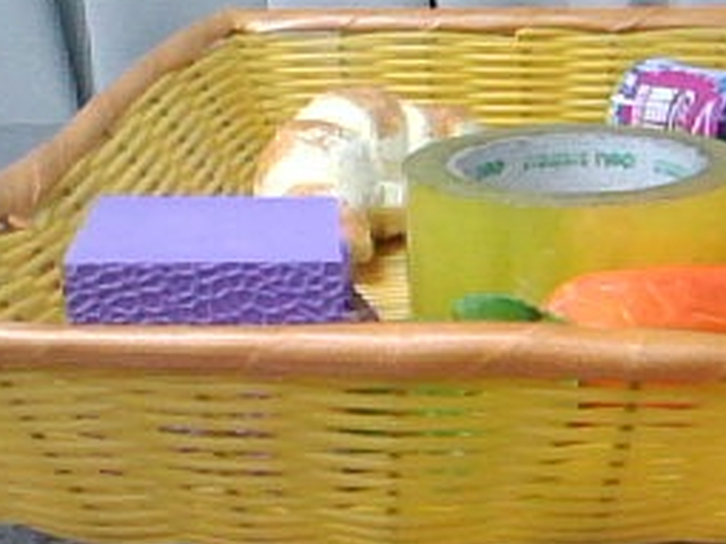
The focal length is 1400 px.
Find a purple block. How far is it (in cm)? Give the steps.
Location: (209, 257)
Edge pixels: (66, 260), (348, 260)
Apparent size = 348 - 66 = 282 px
Actual size: about 6.0 cm
Distance from the camera = focal length * actual size / apparent size = 1400 * 6.0 / 282 = 29.8 cm
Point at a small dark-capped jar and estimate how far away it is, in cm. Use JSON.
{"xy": [724, 109], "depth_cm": 53.5}
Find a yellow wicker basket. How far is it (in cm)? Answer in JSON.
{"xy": [454, 437], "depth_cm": 27.9}
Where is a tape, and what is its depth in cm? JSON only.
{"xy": [576, 223], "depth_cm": 39.2}
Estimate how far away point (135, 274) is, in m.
0.302
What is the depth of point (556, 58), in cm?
60.9
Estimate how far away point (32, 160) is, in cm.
44.3
